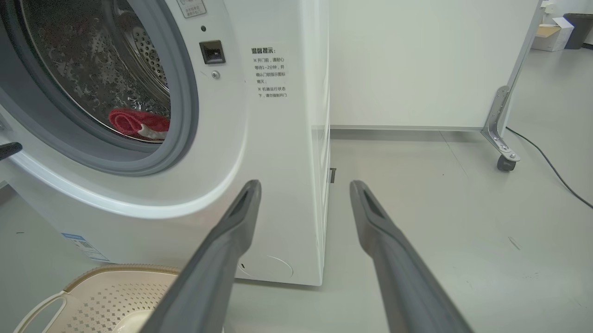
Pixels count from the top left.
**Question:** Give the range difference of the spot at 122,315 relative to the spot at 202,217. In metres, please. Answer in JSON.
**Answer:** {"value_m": 0.070}

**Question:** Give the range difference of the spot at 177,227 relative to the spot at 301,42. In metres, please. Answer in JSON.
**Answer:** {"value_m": 0.183}

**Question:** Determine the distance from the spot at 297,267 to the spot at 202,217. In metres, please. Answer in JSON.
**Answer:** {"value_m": 0.181}

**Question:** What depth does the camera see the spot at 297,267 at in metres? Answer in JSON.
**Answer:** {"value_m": 0.391}

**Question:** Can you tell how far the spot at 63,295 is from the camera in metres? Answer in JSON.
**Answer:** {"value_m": 0.339}

